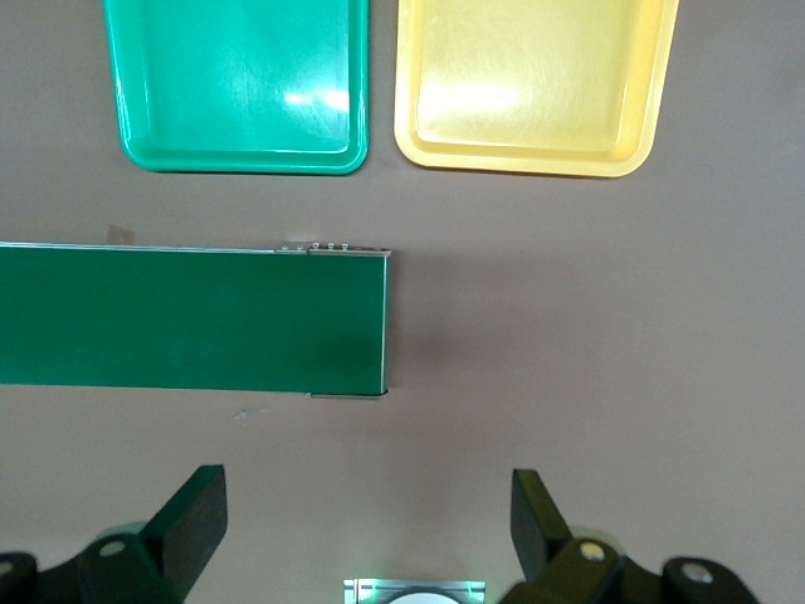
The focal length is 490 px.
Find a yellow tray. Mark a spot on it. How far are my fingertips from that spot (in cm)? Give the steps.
Where the fingertips would meet: pixel (373, 481), depth ≈ 16.4 cm
Yellow tray: pixel (546, 87), depth ≈ 50.3 cm
Ahead = object depth − fingertip depth = 50.3 − 16.4 = 33.9 cm
Right of the fingertips ≈ 15.7 cm
Down from the fingertips ≈ -28.5 cm
Distance = √(ahead² + right² + down²) = √(33.9² + 15.7² + (-28.5)²) = 47.0 cm
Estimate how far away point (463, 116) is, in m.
0.511
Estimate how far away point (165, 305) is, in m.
0.492
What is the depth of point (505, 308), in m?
0.569
